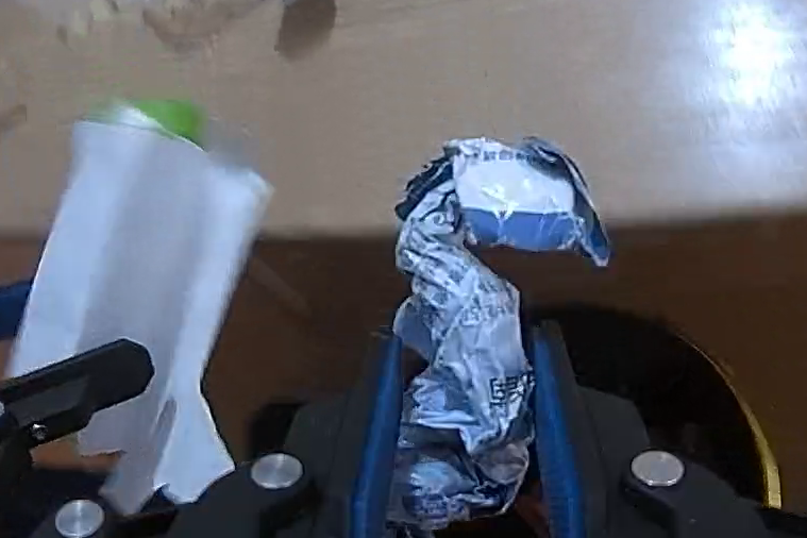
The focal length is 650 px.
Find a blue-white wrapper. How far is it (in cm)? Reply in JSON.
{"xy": [466, 430], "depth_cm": 10.5}
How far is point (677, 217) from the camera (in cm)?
17.2
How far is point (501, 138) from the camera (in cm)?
20.5
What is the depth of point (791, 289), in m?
0.544
